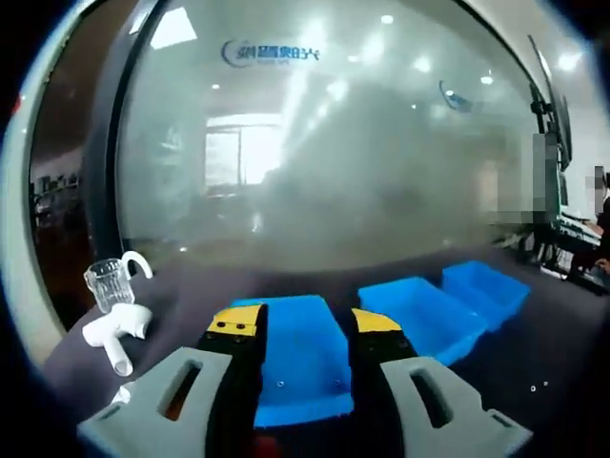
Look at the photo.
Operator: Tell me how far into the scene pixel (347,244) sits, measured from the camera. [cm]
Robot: Roughly 49.6 centimetres.
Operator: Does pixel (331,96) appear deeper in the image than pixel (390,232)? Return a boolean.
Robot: False
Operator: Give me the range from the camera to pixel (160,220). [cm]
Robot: Roughly 38.9 centimetres.
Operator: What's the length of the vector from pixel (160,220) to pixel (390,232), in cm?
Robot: Roughly 58.8 centimetres.
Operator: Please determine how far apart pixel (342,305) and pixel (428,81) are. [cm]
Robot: Roughly 67.4 centimetres.
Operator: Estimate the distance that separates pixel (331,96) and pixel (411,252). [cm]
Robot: Roughly 47.7 centimetres.
